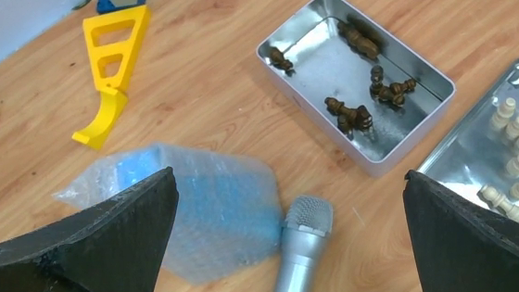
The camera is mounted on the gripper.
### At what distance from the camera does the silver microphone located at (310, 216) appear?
369 millimetres or so.

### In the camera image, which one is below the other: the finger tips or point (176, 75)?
In the camera image, the finger tips are below point (176, 75).

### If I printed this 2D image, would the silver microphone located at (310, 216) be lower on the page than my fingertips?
Yes.

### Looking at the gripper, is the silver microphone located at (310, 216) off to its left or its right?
Should be right.

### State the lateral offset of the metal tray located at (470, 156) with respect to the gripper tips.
Probably 180 millimetres right.

